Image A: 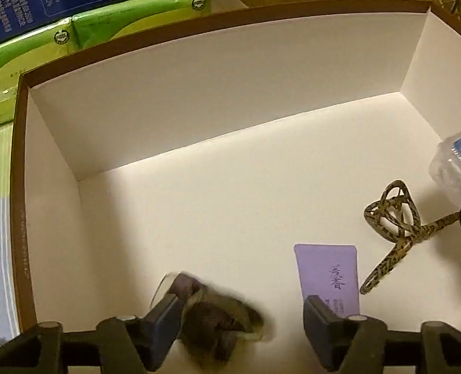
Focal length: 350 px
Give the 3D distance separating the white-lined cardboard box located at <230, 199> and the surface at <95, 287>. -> 0.118 m.
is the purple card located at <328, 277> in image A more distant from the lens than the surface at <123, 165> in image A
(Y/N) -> N.
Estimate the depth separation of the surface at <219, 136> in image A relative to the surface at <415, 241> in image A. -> 0.064 m.
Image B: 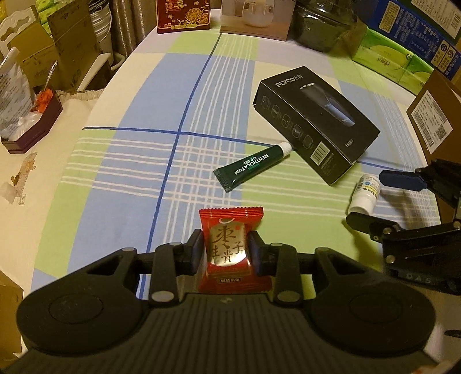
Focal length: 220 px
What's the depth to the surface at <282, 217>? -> 0.183 m.
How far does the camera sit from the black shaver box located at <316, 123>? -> 0.181 m.
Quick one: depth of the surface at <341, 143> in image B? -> 0.172 m.
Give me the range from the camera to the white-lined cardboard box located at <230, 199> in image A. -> 0.267 m.
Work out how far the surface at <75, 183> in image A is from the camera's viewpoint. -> 0.269 m.
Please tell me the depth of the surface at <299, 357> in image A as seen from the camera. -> 0.198 m.
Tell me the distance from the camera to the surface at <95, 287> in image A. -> 0.215 m.
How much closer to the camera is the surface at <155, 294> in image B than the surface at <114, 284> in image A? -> 0.167 m.
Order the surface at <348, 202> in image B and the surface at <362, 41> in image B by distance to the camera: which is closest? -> The surface at <348, 202> in image B.
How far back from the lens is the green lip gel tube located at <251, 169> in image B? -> 0.195 m.
